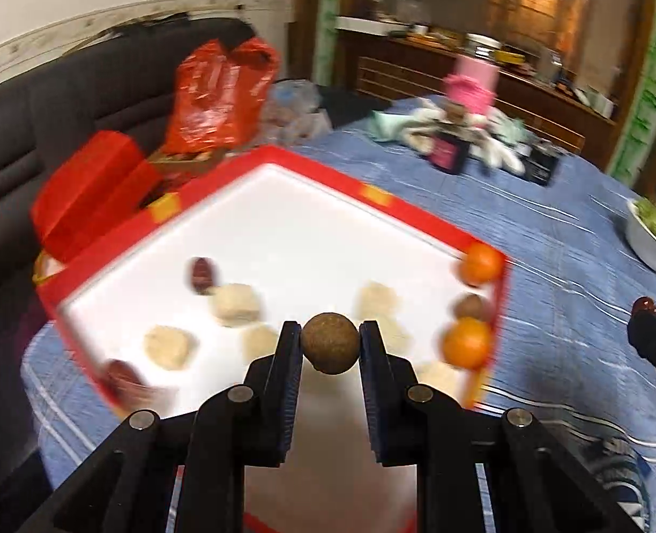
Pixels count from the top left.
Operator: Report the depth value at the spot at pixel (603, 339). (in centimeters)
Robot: Its depth is about 22.1 cm.
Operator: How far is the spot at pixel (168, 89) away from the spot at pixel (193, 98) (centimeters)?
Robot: approx 33.4 cm
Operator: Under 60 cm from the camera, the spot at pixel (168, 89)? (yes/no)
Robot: No
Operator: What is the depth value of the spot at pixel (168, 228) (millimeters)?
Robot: The camera is 248 mm from the spot at pixel (168, 228).
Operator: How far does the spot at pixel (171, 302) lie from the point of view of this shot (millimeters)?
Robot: I'd say 207 mm.
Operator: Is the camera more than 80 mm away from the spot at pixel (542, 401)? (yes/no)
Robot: Yes
